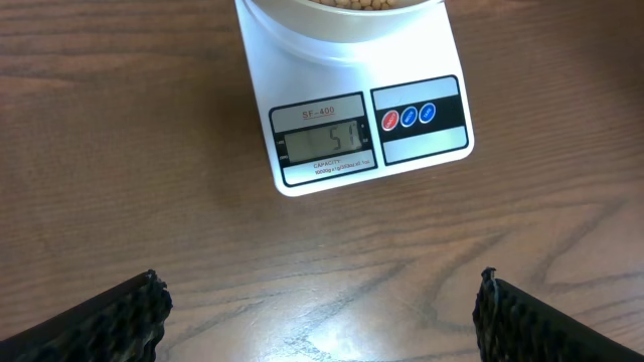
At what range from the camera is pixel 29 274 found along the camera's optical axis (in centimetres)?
21.4

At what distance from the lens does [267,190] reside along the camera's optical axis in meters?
0.237

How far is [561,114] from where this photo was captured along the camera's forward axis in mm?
271

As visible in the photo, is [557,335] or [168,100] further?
[168,100]

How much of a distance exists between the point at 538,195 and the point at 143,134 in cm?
30.6

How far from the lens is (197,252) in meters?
0.228

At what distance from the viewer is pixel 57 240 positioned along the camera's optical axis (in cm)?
21.8

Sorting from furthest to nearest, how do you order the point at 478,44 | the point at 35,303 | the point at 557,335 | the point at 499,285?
the point at 478,44
the point at 35,303
the point at 499,285
the point at 557,335

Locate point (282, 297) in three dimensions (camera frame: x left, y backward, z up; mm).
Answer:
(30, -232, -82)

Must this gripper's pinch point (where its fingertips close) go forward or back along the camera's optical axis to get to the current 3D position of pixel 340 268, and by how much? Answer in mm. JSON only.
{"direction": "forward", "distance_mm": 143}

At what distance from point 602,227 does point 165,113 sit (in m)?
0.354

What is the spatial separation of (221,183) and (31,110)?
5.47 inches

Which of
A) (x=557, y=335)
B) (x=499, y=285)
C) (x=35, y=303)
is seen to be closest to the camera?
(x=557, y=335)

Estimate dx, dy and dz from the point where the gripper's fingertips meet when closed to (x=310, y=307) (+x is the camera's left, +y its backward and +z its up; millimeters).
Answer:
(9, -138, -56)

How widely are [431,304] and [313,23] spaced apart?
0.681ft

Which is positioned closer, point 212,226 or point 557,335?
point 557,335

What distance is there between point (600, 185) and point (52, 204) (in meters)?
0.417

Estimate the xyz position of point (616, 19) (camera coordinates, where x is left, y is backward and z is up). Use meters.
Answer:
(-0.257, -0.285, 0.142)

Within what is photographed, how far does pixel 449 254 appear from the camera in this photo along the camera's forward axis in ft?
0.815

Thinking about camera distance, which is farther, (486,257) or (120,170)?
(486,257)

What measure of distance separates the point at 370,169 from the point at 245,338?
0.147m

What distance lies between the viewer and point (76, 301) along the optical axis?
8.51 inches

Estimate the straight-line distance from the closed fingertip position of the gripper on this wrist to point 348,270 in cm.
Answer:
14.8

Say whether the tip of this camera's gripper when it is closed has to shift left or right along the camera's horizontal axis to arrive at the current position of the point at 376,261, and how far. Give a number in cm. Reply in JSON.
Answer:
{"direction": "right", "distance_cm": 3.9}

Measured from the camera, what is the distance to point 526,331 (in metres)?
0.076

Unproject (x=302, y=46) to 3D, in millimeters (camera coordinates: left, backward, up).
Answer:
(15, -218, 90)

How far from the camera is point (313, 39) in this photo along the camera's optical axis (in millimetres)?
214
